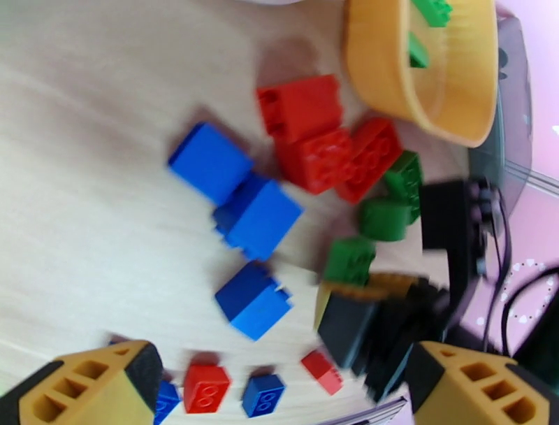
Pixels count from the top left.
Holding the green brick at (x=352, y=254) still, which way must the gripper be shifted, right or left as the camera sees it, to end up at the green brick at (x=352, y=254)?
right
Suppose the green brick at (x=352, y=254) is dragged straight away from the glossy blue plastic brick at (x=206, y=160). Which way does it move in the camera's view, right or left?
right
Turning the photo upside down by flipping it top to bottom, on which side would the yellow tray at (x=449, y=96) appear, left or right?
right
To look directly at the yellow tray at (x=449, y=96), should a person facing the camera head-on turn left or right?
left
